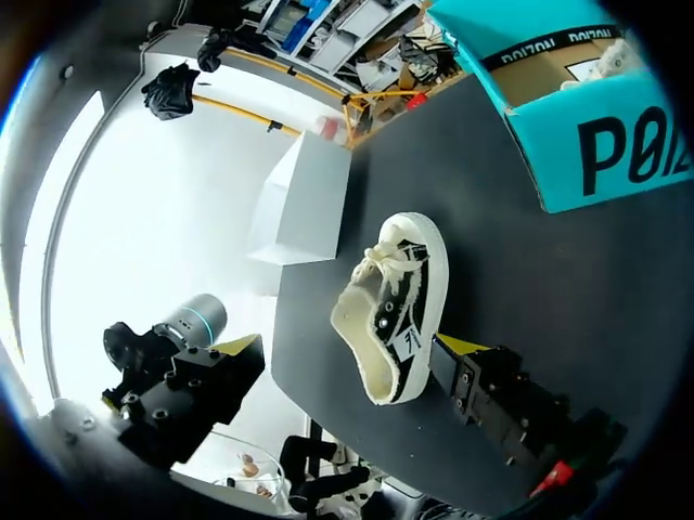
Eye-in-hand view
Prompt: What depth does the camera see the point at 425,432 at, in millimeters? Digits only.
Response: 223

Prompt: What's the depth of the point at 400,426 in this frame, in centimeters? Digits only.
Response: 25.7

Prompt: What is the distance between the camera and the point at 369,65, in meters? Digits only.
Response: 1.706

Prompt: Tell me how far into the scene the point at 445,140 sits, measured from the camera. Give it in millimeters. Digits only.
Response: 311

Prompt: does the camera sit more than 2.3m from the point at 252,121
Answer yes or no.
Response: no

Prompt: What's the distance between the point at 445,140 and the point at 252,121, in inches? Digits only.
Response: 74.4

